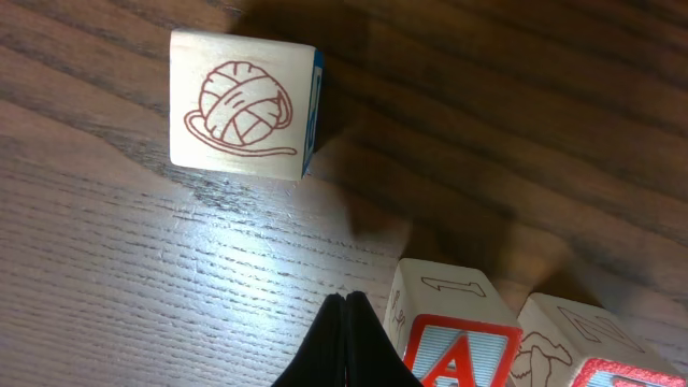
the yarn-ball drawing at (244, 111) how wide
0.020 m.
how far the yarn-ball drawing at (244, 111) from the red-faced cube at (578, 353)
0.108 m.
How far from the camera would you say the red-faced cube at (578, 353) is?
0.095 m.
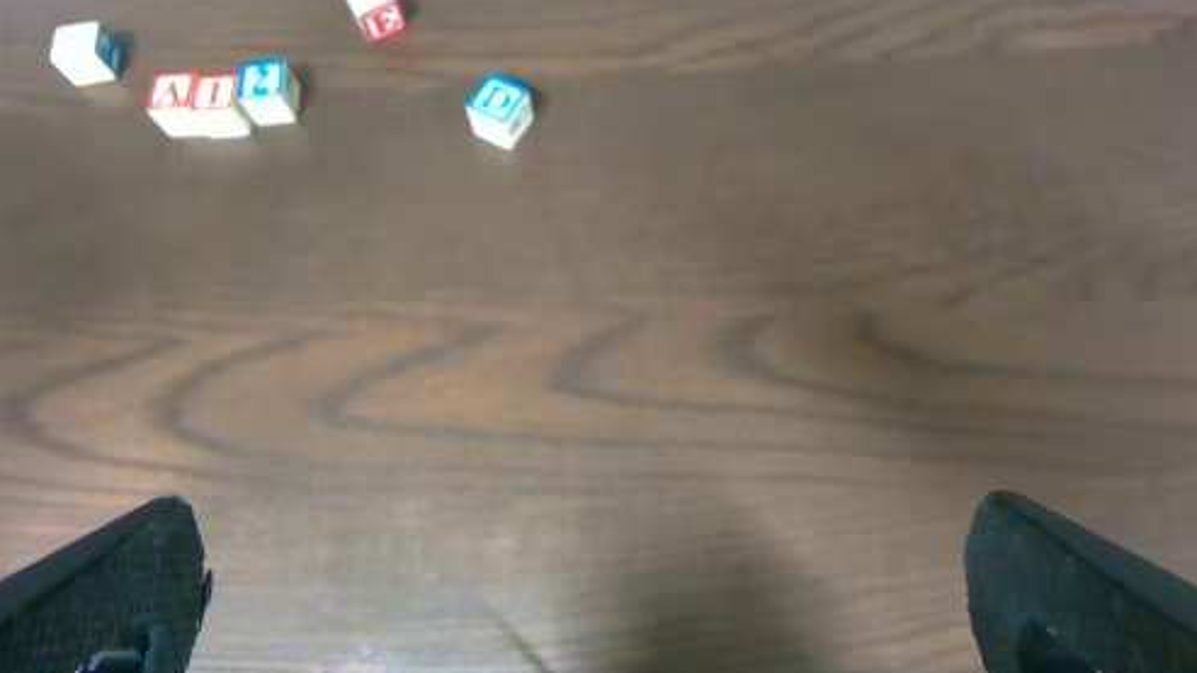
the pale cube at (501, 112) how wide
0.041 m.
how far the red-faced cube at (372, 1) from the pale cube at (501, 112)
0.137 m.
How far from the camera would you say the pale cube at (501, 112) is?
0.488 m.
